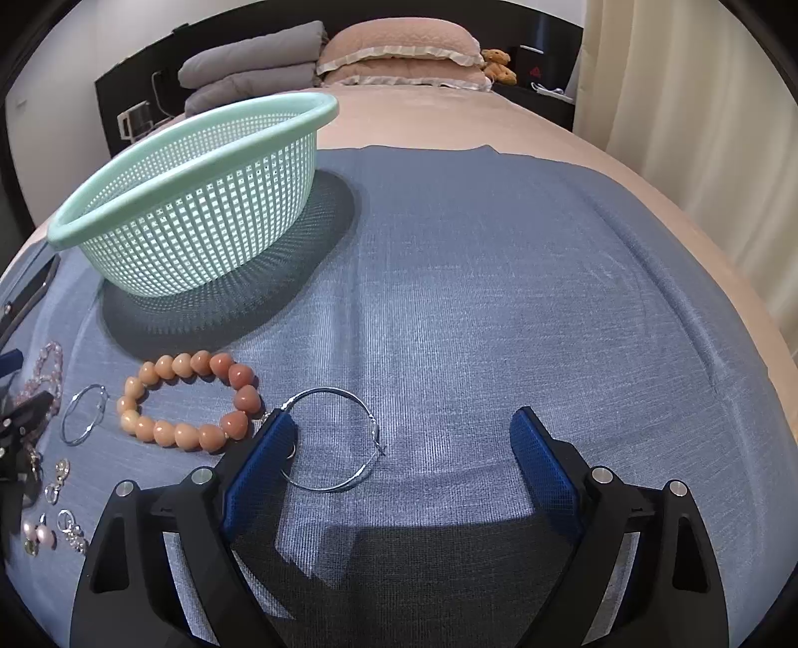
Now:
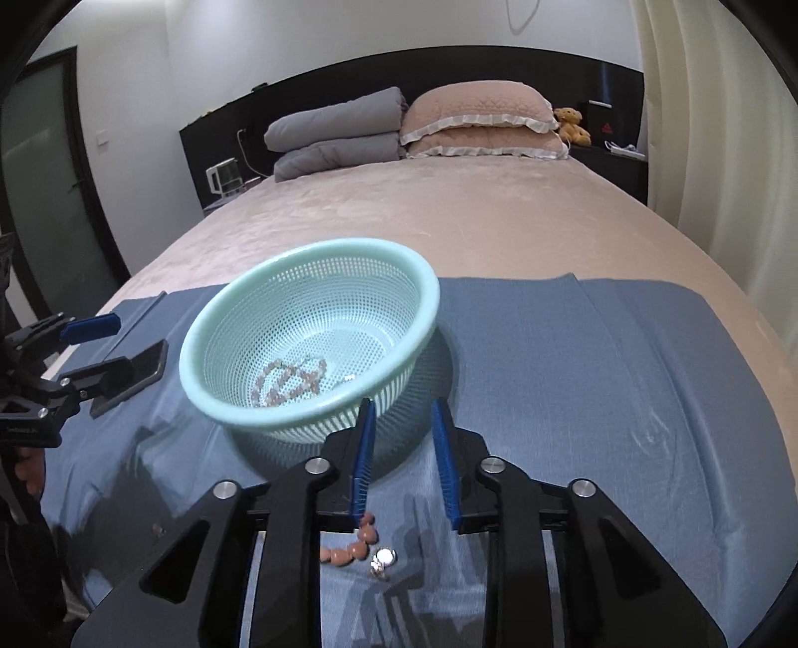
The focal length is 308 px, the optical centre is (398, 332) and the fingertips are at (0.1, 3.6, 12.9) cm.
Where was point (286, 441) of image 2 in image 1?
[154, 296]
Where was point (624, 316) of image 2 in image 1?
[550, 179]
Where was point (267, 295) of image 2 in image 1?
[158, 163]
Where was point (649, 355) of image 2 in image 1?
[583, 208]
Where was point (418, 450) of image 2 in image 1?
[310, 281]
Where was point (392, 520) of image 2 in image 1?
[281, 378]
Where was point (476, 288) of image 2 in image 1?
[383, 153]
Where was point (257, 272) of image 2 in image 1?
[149, 142]
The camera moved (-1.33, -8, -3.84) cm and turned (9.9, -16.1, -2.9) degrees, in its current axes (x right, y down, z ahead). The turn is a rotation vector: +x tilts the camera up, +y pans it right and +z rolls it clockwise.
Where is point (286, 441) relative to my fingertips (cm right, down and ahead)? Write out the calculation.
Match in image 1: (154, 296)
Lens distortion: too large to triangulate
Depth ≈ 21.4 cm
Right of the camera ≈ -8.6 cm
Down from the camera ≈ 8.4 cm
Offset = (right, down, depth) - fingertips = (-8.6, 8.4, 21.4) - (0.1, 3.6, 12.9) = (-8.7, 4.8, 8.5) cm
Is that point where the fingertips would close? no
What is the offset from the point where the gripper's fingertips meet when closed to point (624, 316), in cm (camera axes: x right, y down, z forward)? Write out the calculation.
Match in image 1: (550, 179)
Lens distortion: too large to triangulate
Depth ≈ 24.8 cm
Right of the camera ≈ 22.9 cm
Down from the camera ≈ -1.6 cm
Offset = (right, down, depth) - fingertips = (22.9, -1.6, 24.8) - (0.1, 3.6, 12.9) = (22.8, -5.2, 11.9) cm
Is that point where the fingertips would close? no
